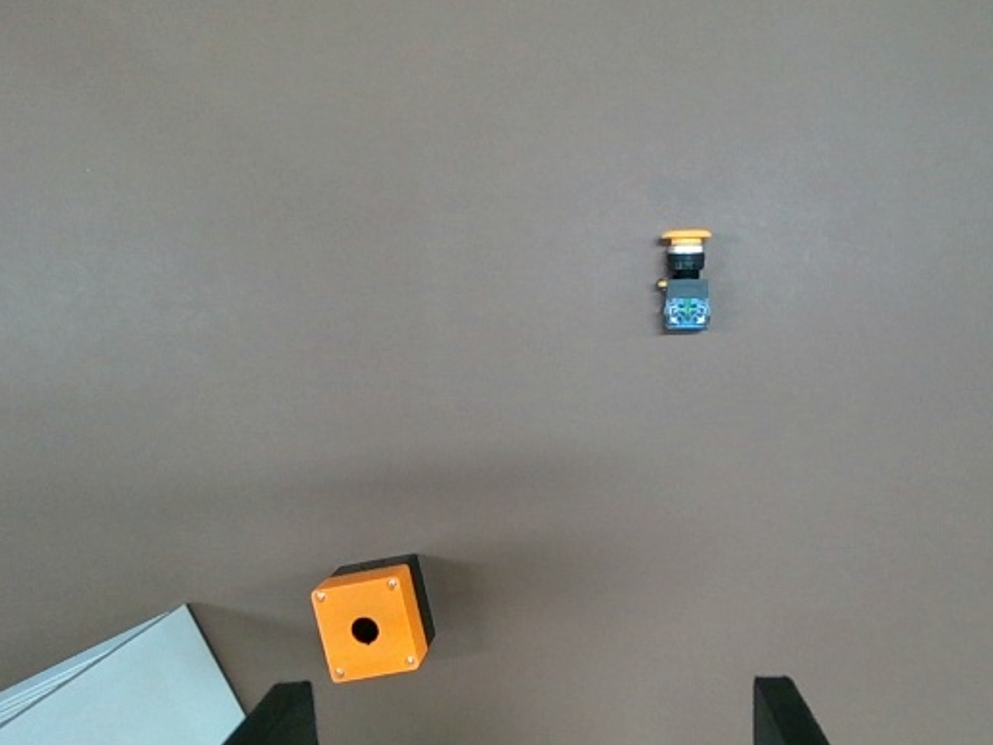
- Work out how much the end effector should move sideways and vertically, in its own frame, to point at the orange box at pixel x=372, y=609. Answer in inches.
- left: 5.9 inches / down: 5.3 inches
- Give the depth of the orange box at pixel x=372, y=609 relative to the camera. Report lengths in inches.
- 22.7 inches
